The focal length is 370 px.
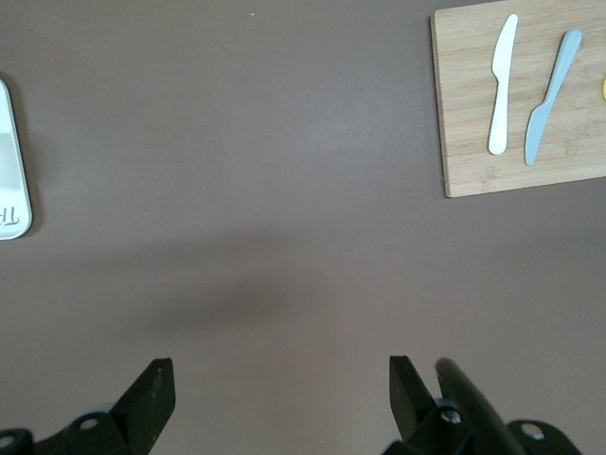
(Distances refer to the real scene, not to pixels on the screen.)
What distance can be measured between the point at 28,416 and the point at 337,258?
0.508 metres

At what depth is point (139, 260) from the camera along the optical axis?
50.6 cm

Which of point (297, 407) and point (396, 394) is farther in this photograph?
point (297, 407)

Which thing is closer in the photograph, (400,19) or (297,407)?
(400,19)

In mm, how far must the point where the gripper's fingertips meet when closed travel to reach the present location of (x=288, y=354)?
385

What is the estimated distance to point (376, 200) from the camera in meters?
0.502

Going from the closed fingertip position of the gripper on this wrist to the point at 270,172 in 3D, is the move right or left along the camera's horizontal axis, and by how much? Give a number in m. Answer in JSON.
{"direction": "left", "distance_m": 0.036}

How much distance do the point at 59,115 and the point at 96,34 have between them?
115mm

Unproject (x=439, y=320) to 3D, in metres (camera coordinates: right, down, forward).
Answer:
(0.194, 0.132, 0.527)

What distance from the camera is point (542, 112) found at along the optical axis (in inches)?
18.72

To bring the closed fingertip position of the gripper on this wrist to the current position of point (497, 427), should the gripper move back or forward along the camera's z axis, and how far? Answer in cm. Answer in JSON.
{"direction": "back", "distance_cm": 6.5}

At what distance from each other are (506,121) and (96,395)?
0.689 m

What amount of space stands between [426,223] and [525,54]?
0.248m

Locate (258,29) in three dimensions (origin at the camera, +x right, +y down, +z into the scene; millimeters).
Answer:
(-60, -256, 468)

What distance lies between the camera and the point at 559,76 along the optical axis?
0.468m

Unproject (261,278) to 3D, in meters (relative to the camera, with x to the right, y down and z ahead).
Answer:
(-0.061, 0.069, 0.513)

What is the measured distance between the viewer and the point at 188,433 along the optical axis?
543 mm

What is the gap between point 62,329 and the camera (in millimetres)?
517

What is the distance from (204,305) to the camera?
51.6 centimetres

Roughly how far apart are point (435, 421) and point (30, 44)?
1.981 ft

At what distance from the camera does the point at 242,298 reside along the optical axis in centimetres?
51.6

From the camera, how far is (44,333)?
517 millimetres

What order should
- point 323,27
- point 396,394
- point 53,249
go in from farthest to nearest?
point 53,249, point 323,27, point 396,394

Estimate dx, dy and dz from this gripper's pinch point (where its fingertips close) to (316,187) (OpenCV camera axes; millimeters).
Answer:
(26, -116, 334)

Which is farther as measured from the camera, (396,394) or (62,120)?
(62,120)

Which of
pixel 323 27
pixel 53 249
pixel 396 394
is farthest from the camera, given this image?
pixel 53 249

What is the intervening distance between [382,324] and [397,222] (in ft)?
0.488
